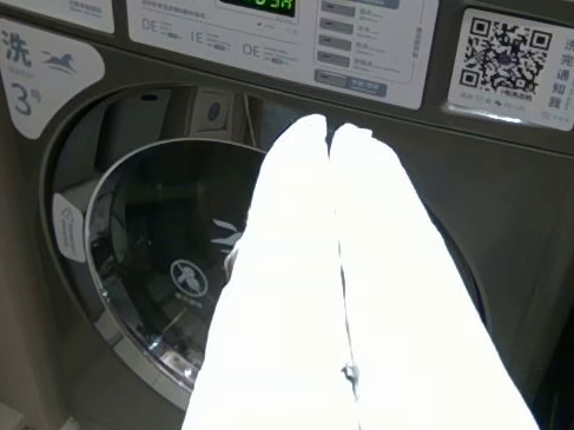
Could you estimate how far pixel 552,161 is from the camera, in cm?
64.3 cm
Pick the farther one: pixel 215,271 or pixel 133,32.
pixel 215,271
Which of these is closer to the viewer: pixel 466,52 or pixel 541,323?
pixel 466,52
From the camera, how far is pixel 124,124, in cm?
81.4 cm
